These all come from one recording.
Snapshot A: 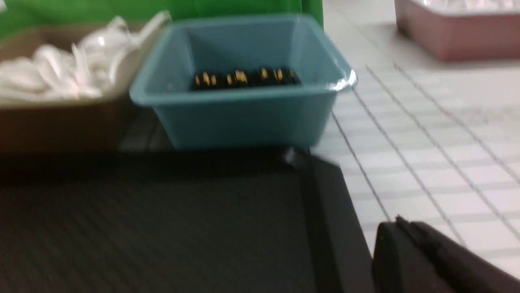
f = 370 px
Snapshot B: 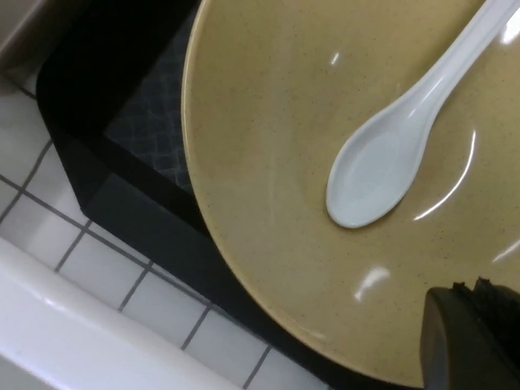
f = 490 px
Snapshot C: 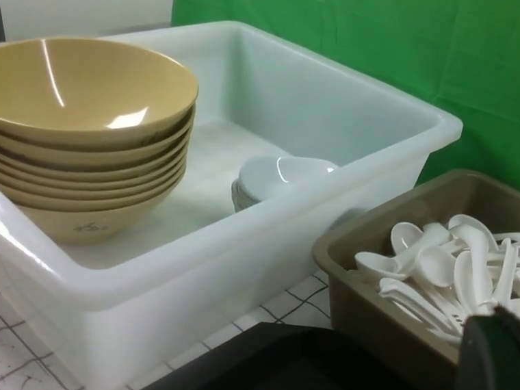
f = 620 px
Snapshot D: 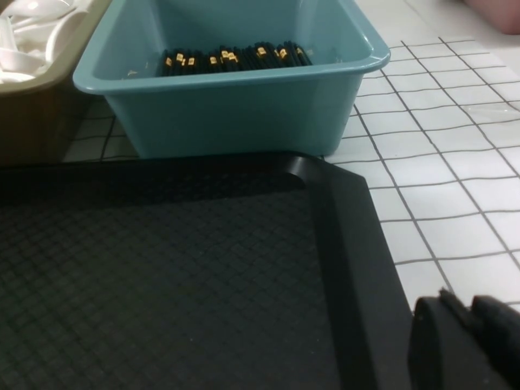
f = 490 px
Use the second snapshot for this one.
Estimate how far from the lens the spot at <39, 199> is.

The camera is 0.281 m from the spot at <39, 199>.

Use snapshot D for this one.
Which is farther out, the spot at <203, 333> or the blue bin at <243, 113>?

My answer is the blue bin at <243, 113>.

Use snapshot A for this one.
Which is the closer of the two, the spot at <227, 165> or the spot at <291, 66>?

Going with the spot at <227, 165>.

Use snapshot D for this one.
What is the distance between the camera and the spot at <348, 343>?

Maybe 0.272 m.

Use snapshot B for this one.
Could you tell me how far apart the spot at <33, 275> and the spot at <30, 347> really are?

Around 0.019 m, point to point.

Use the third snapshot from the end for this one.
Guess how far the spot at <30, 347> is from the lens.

0.133 m.

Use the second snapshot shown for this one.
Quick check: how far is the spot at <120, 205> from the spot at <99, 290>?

It comes to 0.056 m.

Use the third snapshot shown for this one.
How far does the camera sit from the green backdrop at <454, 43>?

Around 0.714 m.

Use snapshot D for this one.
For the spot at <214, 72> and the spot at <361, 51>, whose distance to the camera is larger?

That would be the spot at <214, 72>.

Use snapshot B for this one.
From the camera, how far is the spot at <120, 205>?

Approximately 0.253 m.

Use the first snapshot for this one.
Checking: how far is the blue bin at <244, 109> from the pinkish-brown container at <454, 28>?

Looks like 0.453 m.

